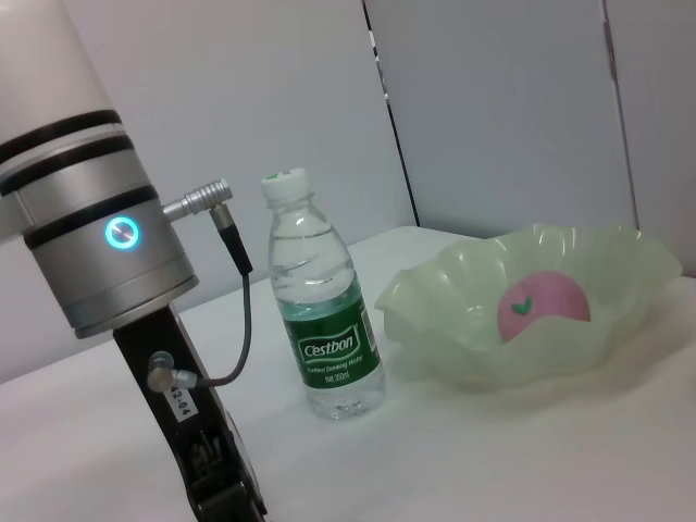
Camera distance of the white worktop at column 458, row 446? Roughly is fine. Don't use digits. four hundred six millimetres
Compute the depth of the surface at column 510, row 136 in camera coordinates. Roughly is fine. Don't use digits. seven hundred millimetres
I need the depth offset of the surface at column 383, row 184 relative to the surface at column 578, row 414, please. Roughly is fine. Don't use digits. five hundred twenty-three millimetres
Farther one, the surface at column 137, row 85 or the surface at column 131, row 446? the surface at column 137, row 85
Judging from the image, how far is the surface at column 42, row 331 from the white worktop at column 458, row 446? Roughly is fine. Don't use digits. five hundred seventy-four millimetres
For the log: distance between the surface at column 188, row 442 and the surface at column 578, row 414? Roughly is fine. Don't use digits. two hundred thirty-two millimetres
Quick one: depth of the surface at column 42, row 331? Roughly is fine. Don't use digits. seven hundred eighty-three millimetres
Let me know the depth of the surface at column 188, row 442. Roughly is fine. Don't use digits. three hundred twenty-two millimetres
